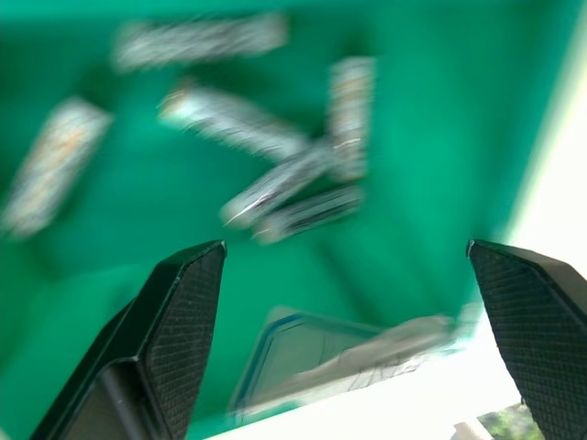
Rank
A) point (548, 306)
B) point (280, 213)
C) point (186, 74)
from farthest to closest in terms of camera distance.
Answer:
point (280, 213)
point (186, 74)
point (548, 306)

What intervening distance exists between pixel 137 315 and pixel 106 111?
0.298 feet

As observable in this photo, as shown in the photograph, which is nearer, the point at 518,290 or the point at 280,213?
the point at 518,290

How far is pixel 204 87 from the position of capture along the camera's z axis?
5.04 inches

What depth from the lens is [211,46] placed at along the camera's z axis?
0.120 metres

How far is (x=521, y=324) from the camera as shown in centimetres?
7.5

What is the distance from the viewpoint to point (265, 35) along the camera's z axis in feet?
0.403

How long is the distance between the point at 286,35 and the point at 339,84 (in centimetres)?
2.8

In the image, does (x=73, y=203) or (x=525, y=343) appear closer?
(x=525, y=343)

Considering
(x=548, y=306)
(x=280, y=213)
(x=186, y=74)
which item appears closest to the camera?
(x=548, y=306)

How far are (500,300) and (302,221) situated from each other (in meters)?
0.098

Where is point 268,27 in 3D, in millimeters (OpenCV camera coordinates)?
(-7, -65, 121)

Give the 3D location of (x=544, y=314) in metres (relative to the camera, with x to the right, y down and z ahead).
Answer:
(0.048, 0.018, 0.067)

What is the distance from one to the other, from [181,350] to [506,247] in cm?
7.9

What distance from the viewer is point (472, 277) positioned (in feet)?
0.324

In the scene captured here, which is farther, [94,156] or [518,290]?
[94,156]

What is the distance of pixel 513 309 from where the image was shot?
0.078 m

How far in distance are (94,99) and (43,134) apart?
22 millimetres

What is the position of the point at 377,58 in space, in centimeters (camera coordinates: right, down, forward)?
(3.1, -5.8, 12.8)

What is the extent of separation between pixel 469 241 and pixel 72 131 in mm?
131

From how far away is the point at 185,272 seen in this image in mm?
71

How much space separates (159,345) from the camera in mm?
58

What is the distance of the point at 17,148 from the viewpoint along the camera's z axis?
12.2 centimetres
